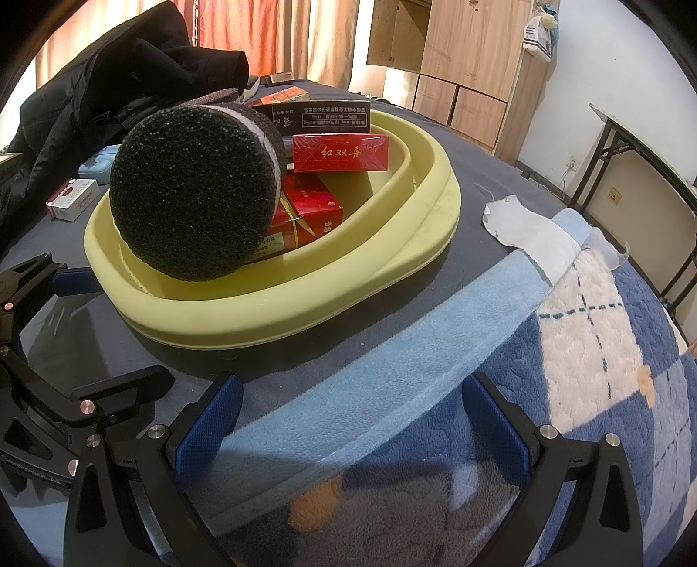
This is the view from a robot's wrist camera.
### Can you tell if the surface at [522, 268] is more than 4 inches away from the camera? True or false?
True

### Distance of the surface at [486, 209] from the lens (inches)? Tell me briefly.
From the viewpoint of this photo, the surface at [486, 209] is 7 inches away.

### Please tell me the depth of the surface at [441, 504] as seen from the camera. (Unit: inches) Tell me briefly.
Measured from the camera, the surface at [441, 504] is 3 inches away.

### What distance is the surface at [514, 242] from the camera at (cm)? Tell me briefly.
The camera sees the surface at [514, 242] at a depth of 16 centimeters.

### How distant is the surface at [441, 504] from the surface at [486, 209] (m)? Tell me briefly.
The surface at [486, 209] and the surface at [441, 504] sit about 0.20 meters from each other.

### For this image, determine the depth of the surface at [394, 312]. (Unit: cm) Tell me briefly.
The surface at [394, 312] appears at a camera distance of 13 centimeters.

